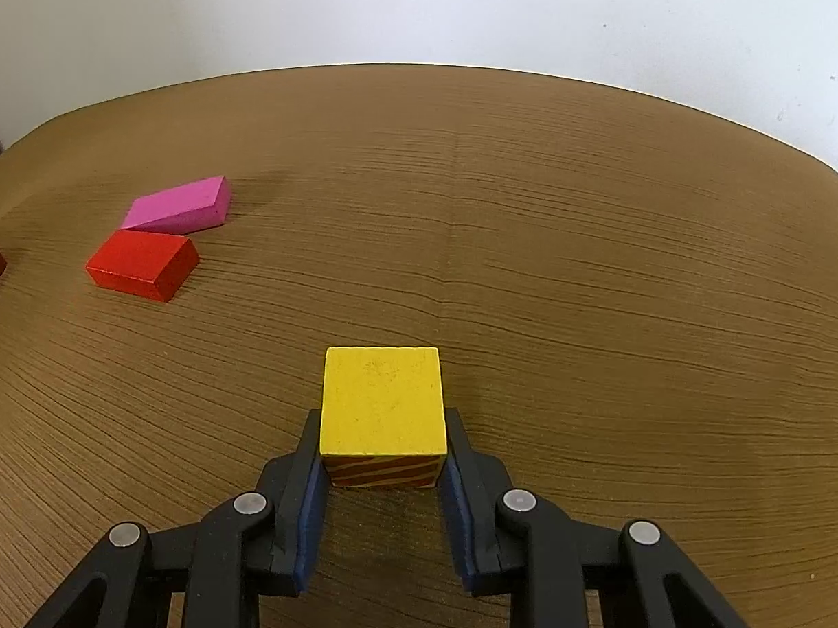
Operator: If the pink rectangular wooden block at [191, 206] is pushed straight away from the yellow block at [382, 423], which way does the pink rectangular wooden block at [191, 206] slide in the image, left or right?
Robot: left
Operator: Cropping away the half of the image with the pink rectangular wooden block at [191, 206], which half would be kept, left or right?
Robot: right
Operator: To push the yellow block at [382, 423] toward the red rectangular wooden block at [150, 265], which side of the yellow block at [382, 423] does my hand go on, right or left, from the camera's view?
Robot: right
Operator: If a depth map placed the pink rectangular wooden block at [191, 206] at the distance where the yellow block at [382, 423] really is, would the mapped distance for the pink rectangular wooden block at [191, 206] be too high or too low?
Robot: too low
